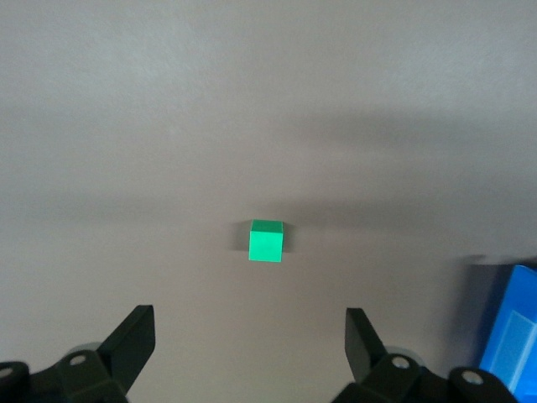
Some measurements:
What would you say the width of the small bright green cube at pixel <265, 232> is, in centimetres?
About 3.2 centimeters, judging by the image.
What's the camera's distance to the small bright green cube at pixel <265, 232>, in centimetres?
That's 32.9 centimeters.
